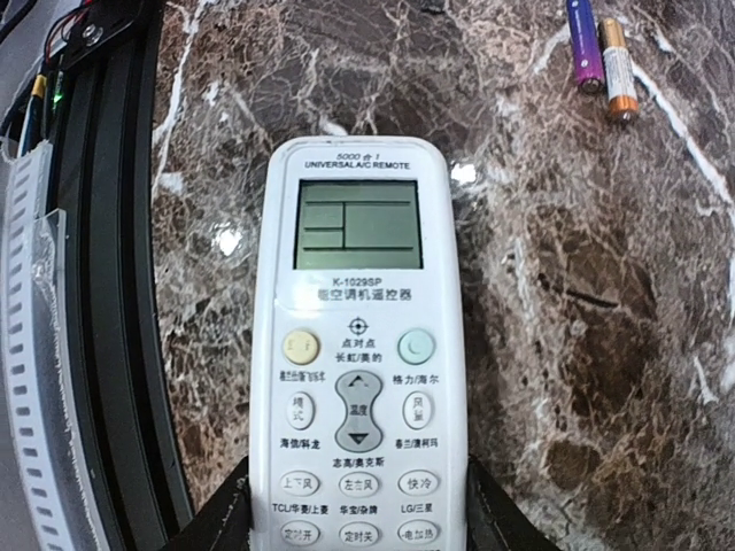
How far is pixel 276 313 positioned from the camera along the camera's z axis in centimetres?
8.8

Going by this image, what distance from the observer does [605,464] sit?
9.2cm

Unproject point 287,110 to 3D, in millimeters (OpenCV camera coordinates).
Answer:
(-25, -61, 134)

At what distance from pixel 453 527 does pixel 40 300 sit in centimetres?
19.4

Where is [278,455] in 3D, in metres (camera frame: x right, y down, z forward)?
(-0.017, 0.038, 0.077)

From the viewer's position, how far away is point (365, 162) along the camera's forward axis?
10.1 cm

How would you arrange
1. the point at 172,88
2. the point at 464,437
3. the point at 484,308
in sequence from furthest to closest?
the point at 172,88 → the point at 484,308 → the point at 464,437

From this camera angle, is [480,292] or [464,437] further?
[480,292]

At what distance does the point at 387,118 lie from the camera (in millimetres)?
124

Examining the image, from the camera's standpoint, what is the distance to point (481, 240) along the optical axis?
111 mm

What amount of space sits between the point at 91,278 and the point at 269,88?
11.0 centimetres

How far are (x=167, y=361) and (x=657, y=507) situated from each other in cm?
17.5

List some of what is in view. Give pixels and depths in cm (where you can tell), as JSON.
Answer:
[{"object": "white cable strip", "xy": [21, 346]}, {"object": "remote control", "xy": [362, 346], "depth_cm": 8.5}]

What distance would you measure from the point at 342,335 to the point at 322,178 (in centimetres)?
4.1

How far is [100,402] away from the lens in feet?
0.441

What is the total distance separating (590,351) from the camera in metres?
0.099

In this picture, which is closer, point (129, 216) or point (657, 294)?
point (657, 294)

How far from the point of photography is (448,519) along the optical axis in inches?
2.87
